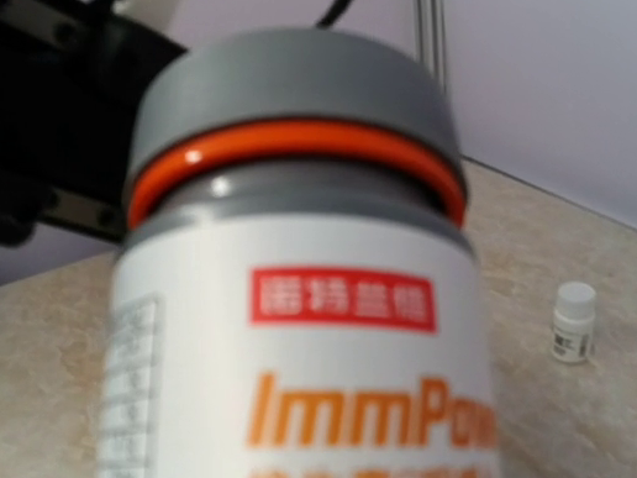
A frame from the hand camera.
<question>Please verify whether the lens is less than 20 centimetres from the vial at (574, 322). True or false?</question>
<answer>False</answer>
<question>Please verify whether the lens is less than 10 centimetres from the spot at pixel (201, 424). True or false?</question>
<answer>True</answer>
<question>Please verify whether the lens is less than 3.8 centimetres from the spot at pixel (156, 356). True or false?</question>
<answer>False</answer>
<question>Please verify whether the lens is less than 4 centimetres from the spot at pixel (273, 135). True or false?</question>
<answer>False</answer>
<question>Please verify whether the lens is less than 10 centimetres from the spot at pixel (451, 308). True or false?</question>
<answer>True</answer>
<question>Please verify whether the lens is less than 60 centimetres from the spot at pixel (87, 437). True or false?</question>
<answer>True</answer>
